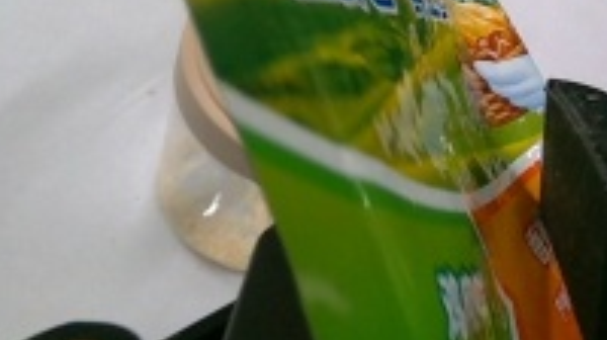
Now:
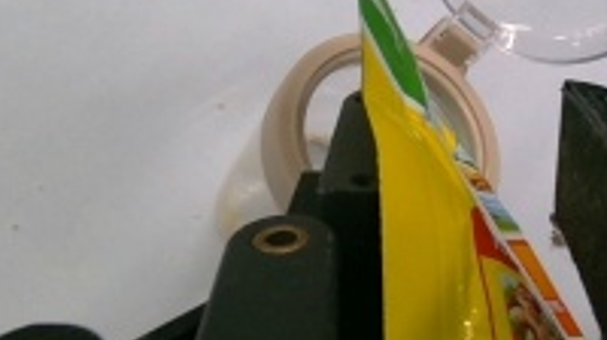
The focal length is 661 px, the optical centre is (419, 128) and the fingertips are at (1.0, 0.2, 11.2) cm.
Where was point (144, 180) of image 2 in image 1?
[78, 167]
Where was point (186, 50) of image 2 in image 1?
[112, 43]
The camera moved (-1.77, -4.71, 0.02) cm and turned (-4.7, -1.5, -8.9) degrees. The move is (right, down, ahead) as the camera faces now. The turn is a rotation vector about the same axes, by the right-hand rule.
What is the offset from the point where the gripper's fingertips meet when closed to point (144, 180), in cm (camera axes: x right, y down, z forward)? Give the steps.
Match in image 1: (78, 167)
Lens distortion: small
Corrected for the turn = (78, 167) rotated by (4.7, 1.5, 8.9) degrees = (101, 62)
Parallax in y = 62 − 180 = -118 px
Pixels from centre = 62 − 128 = -66 px
Depth = (focal length × move down − pixels from centre × move ahead) / parallax = (661 × (-4.71) − (-66) × 0.02) / (-118) = (-3113.31 − (-1.32)) / (-118) = -3111.99 / (-118) = 26.4 cm
Right of the camera = (x − centre x) × depth / focal length = (144 − 419) × 26.4 / 661 = -11.0 cm
Down from the camera = (y − centre y) × depth / focal length = (180 − 128) × 26.4 / 661 = 2.1 cm
Offset = (right, down, depth) − fingertips = (-11.0, 2.1, 26.4) − (1.0, 0.2, 11.2) = (-12.0, 1.9, 15.2) cm
Between the fingers? no
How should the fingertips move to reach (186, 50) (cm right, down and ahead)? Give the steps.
Match in image 1: (112, 43)
Lens distortion: small
Corrected for the turn = (112, 43) rotated by (4.7, 1.5, 8.9) degrees = (149, -57)
Parallax in y = -57 − 50 = -107 px
Pixels from centre = -57 − 128 = -185 px
Depth = (focal length × move down − pixels from centre × move ahead) / parallax = (661 × (-4.71) − (-185) × 0.02) / (-107) = (-3113.31 − (-3.7)) / (-107) = -3109.61 / (-107) = 29.1 cm
Right of the camera = (x − centre x) × depth / focal length = (186 − 419) × 29.1 / 661 = -10.3 cm
Down from the camera = (y − centre y) × depth / focal length = (50 − 128) × 29.1 / 661 = -3.4 cm
Offset = (right, down, depth) − fingertips = (-10.3, -3.4, 29.1) − (1.0, 0.2, 11.2) = (-11.3, -3.6, 17.9) cm
Between the fingers? no
